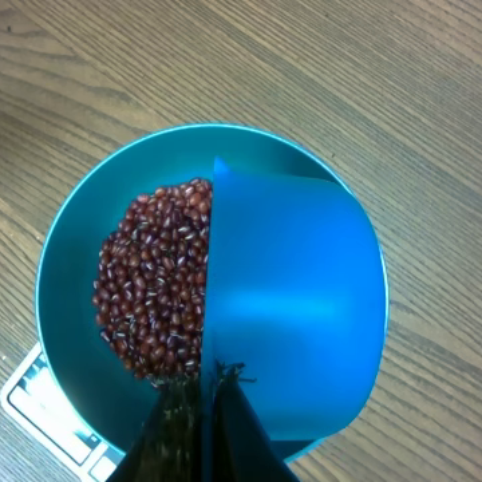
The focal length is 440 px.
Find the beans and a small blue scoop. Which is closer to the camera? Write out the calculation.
Beans: at (153, 287), depth ≈ 24.8 cm
Small blue scoop: at (297, 315), depth ≈ 10.1 cm
Depths: 10.1 < 24.8
Answer: small blue scoop
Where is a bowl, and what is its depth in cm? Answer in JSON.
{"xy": [71, 287], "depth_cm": 23.0}
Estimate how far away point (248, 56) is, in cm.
32.2
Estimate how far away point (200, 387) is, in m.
0.084
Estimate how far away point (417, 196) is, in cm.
31.0
